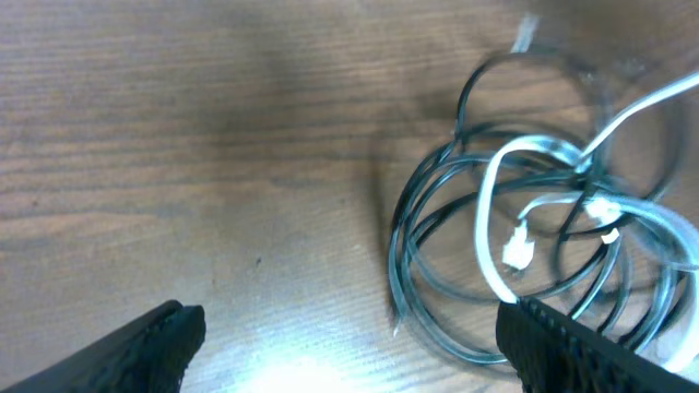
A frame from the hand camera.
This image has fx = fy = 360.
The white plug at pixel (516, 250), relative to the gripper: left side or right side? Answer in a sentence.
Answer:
From the hand's current position, the white plug at pixel (516, 250) is to the right.
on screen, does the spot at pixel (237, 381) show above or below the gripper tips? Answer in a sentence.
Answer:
The spot at pixel (237, 381) appears below the gripper tips in the picture.
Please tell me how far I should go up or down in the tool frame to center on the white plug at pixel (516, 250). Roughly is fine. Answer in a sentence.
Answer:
The up/down offset of the white plug at pixel (516, 250) from the tool axis, in the gripper's own frame, is 10 cm down.
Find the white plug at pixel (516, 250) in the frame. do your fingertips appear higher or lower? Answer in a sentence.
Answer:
In the frame, the fingertips appear lower than the white plug at pixel (516, 250).
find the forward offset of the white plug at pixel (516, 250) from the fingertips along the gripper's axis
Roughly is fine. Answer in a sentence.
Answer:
The forward offset of the white plug at pixel (516, 250) from the gripper's fingertips along the gripper's axis is 17 cm.
